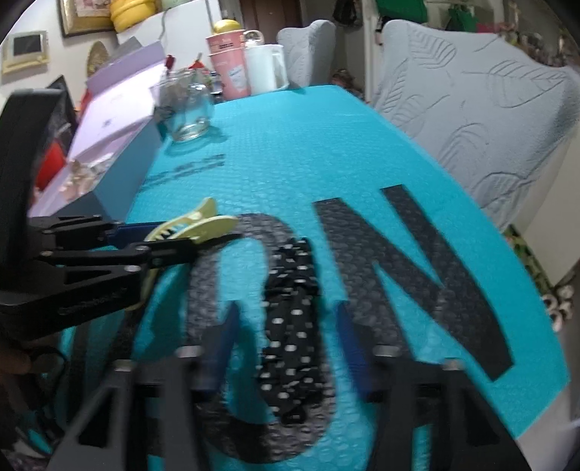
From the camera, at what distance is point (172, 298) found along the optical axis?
5.55 inches

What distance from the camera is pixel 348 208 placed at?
0.584ft

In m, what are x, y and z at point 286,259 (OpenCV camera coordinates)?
(-0.002, 0.015, 0.142)

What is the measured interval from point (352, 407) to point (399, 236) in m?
0.115

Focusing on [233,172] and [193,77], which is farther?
[193,77]

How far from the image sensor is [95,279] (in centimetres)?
7.5

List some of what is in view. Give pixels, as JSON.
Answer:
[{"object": "black polka-dot hair tie", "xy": [289, 326]}]

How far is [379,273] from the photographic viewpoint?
0.135 meters

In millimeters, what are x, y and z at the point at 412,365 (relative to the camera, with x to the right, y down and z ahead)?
(43, 45, 64)

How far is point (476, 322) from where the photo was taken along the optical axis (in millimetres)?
97

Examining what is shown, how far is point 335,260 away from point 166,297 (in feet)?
0.388

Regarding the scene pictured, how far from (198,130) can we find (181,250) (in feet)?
0.841

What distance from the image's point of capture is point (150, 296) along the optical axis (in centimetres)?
14.3

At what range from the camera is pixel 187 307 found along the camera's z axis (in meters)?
0.136

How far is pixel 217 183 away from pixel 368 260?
6.37 inches

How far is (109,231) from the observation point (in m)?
0.131

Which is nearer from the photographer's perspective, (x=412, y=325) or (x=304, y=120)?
(x=412, y=325)

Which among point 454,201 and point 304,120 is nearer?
point 454,201
